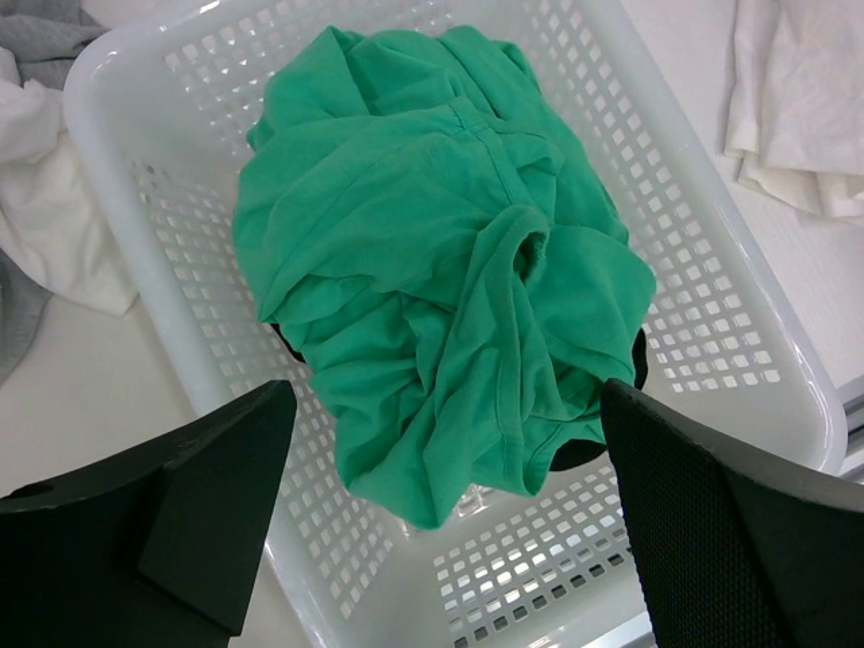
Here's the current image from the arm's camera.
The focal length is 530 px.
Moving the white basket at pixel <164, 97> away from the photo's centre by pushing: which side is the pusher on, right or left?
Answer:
Right.
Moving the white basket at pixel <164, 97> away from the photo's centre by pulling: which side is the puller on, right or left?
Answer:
Left.
